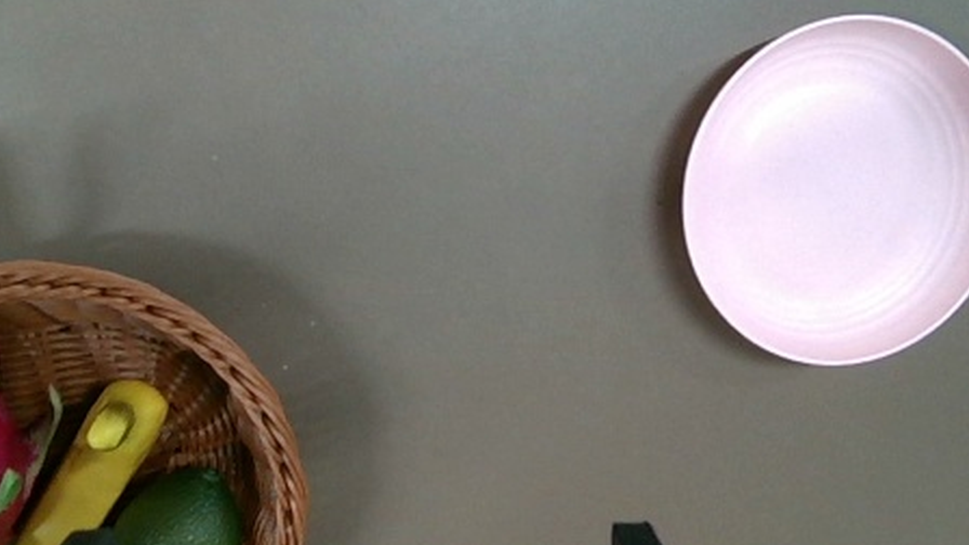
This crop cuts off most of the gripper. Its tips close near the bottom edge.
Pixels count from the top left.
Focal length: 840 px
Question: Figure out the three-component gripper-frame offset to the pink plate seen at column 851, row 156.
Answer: 10.3 inches to the right, 2.7 inches up and 12.7 inches forward

